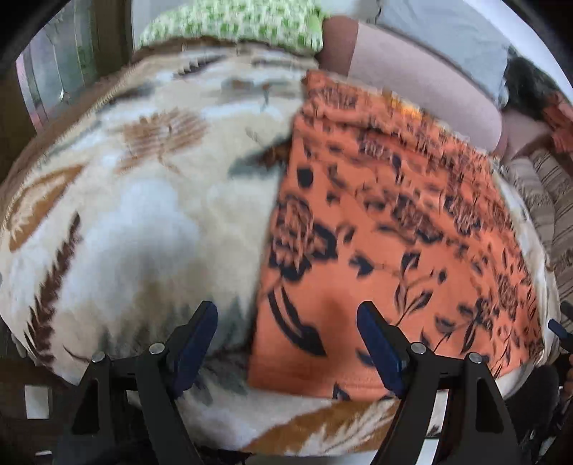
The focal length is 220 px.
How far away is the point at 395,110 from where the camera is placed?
350 millimetres

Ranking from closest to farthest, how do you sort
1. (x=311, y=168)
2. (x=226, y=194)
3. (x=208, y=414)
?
(x=208, y=414) → (x=226, y=194) → (x=311, y=168)

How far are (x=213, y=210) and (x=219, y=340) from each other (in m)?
0.092

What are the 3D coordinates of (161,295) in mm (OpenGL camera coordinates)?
(-79, -31, -121)

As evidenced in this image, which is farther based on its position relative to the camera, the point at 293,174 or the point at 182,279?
the point at 293,174

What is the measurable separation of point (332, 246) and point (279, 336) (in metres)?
0.075

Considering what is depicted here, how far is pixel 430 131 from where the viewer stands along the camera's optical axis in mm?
339

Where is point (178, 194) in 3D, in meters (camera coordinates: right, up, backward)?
(-0.082, 0.040, -0.152)

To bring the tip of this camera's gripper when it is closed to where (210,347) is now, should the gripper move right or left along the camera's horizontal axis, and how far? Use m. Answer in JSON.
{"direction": "left", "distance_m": 0.045}

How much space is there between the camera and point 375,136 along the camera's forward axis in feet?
0.891

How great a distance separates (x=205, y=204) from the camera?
0.512ft

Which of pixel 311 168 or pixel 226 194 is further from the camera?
pixel 311 168

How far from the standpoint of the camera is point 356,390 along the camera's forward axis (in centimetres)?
10.9

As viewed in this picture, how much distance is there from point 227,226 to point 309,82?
32.4 cm

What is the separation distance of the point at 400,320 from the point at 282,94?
352mm

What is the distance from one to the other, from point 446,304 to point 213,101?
37.4 cm

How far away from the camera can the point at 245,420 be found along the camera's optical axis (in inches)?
4.13

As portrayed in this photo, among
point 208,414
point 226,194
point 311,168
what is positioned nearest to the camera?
point 208,414

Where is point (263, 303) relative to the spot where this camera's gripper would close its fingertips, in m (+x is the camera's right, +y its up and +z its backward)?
(-0.013, 0.000, 0.004)

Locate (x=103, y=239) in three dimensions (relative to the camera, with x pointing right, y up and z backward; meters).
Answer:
(-0.141, 0.005, -0.127)

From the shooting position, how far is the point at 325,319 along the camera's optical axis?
130mm

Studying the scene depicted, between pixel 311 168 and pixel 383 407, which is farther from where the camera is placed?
pixel 311 168

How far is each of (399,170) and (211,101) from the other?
0.900ft

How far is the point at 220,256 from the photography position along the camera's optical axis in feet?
0.468

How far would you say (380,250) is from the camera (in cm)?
16.7

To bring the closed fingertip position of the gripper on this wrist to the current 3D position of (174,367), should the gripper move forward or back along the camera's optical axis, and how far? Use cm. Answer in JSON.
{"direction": "back", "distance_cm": 6.8}

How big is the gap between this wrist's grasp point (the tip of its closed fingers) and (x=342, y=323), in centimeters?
4.0
